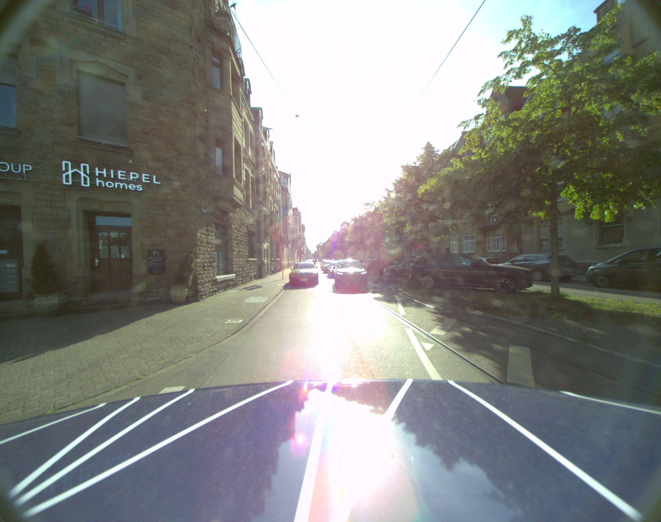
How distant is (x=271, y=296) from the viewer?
1080 centimetres

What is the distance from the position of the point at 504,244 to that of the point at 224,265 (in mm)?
23505

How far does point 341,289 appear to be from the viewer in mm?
13035

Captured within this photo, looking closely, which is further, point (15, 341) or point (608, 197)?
point (608, 197)

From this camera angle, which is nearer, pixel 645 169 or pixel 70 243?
pixel 645 169

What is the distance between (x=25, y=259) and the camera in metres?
6.28

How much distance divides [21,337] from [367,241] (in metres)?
21.2

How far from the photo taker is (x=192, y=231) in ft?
27.0

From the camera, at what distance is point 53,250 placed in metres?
6.53

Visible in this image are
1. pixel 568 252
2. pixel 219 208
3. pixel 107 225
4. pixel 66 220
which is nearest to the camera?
pixel 66 220

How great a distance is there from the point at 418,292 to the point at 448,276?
1.43 meters

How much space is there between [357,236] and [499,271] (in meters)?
16.6

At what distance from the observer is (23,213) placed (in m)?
6.24

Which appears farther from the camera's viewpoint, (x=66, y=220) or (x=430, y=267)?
(x=430, y=267)

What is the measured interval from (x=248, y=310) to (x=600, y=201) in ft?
35.0

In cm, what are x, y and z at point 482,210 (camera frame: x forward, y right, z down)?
(637, 412, -145)

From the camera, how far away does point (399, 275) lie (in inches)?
643

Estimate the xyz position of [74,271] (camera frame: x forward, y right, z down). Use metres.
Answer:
(6.75, -7.48, 0.21)

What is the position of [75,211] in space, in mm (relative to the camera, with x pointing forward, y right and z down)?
(6784, -7485, -1520)

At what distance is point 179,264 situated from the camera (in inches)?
317

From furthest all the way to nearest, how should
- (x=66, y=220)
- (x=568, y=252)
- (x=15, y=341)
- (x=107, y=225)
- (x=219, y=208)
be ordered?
(x=568, y=252) > (x=107, y=225) > (x=219, y=208) > (x=66, y=220) > (x=15, y=341)

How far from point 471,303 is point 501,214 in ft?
11.5

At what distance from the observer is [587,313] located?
5.76 m
